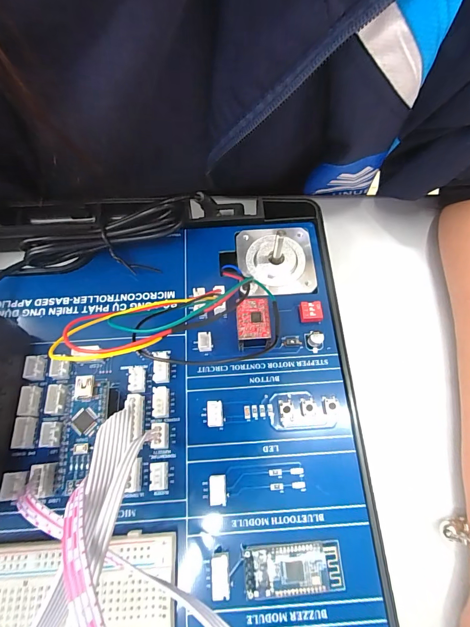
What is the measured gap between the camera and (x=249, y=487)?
144 mm

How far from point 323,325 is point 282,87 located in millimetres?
112

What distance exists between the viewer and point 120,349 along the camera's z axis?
0.119 m

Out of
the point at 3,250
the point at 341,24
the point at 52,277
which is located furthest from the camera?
the point at 3,250

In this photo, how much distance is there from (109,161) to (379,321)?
0.654ft

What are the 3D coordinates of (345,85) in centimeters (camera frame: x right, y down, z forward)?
(5.3, -10.9, 16.1)

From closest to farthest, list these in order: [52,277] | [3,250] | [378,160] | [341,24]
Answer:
[341,24] < [52,277] < [378,160] < [3,250]

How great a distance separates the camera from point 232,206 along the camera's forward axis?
7.90 inches

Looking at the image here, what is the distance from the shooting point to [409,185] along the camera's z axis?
20.8 centimetres

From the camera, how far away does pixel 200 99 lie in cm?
17.3

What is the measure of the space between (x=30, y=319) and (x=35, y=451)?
66mm

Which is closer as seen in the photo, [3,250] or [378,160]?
[378,160]

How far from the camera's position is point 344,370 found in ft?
0.531

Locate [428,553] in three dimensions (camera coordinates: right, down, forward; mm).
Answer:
(98, 121, 170)

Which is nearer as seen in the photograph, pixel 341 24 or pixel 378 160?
pixel 341 24

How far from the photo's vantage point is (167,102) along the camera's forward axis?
17.3 cm

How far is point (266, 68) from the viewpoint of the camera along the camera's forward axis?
0.147 m

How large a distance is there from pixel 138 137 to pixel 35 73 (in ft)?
0.176

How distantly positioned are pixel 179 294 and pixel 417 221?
18.4 centimetres

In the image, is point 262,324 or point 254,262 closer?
point 262,324

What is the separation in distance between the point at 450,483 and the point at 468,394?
4.8 centimetres

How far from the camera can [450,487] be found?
176mm

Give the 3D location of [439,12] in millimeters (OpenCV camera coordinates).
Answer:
(83, -123, 137)
